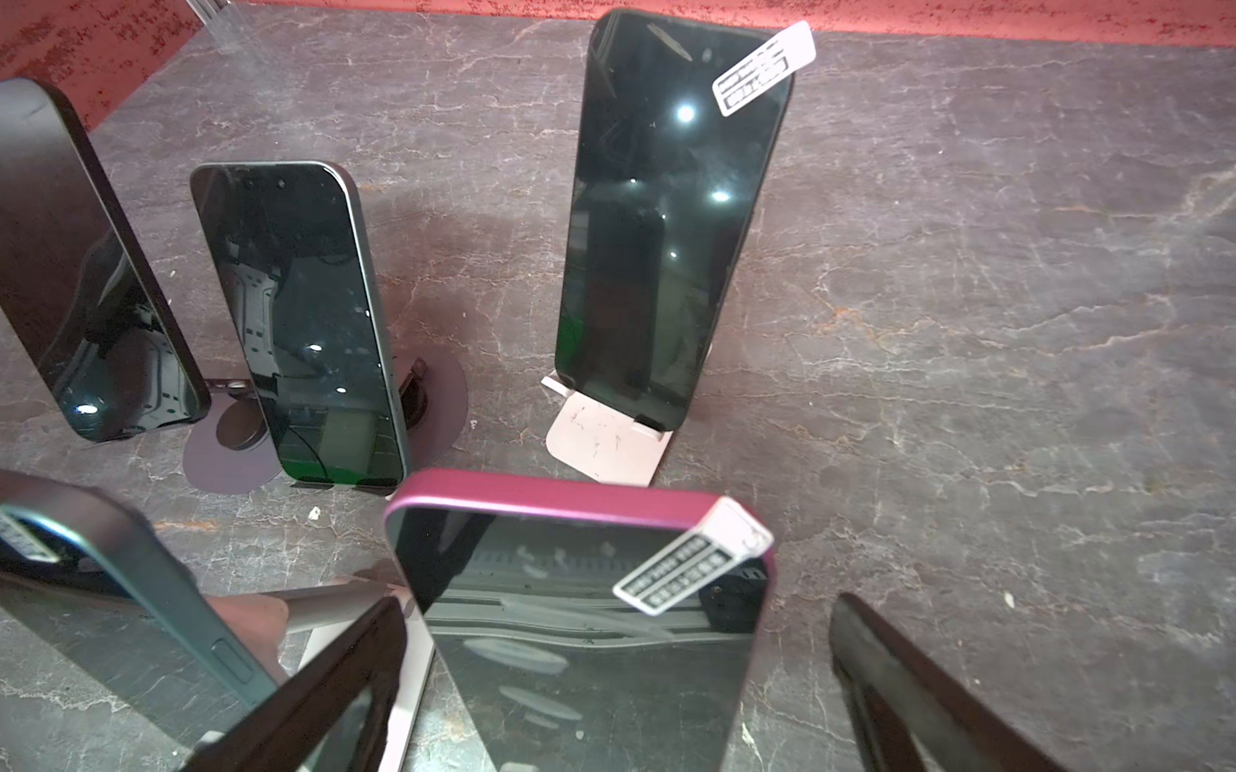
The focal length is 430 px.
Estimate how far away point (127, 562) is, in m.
0.087
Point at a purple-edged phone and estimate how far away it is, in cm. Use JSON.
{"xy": [589, 593], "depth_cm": 8.0}
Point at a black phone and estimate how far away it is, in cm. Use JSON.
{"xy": [671, 165], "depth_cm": 15.6}
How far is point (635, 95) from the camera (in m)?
0.152
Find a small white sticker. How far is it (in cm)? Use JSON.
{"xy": [787, 52], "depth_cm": 12.7}
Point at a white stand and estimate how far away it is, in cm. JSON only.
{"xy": [599, 441], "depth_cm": 25.4}
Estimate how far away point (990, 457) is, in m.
0.234
